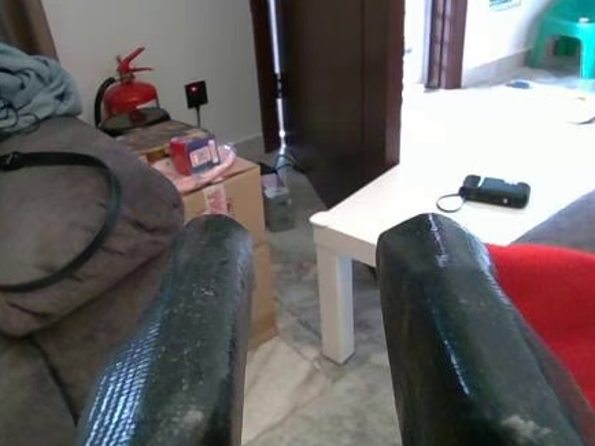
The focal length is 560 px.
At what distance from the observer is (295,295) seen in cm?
145.4

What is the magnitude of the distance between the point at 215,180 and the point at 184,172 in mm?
65

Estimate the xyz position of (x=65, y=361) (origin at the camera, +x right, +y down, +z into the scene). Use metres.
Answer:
(-0.321, 0.191, 0.753)

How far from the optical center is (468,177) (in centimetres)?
113.1

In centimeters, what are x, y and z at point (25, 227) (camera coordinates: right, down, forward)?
(-35.5, 0.5, 70.2)

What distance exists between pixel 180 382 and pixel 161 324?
10 mm

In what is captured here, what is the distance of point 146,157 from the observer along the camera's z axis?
113.9cm

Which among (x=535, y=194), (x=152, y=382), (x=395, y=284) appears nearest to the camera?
(x=152, y=382)

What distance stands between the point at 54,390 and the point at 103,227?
24.6 cm

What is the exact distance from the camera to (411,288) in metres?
0.080

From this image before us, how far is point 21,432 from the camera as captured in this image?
71.6cm

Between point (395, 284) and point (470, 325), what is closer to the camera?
point (470, 325)

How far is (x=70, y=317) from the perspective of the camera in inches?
28.86

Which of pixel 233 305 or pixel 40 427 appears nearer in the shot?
pixel 233 305

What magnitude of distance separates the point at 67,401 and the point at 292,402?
510 mm

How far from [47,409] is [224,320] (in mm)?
787

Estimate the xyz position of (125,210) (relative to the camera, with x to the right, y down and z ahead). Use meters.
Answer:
(-0.227, -0.016, 0.716)

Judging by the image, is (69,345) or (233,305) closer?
(233,305)

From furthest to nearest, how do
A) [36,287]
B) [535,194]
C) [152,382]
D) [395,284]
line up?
[535,194] > [36,287] > [395,284] > [152,382]

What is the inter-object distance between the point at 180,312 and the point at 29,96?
1.046 meters

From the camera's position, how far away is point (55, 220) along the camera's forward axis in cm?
70.2

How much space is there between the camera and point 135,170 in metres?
0.778

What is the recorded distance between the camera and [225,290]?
0.074 m
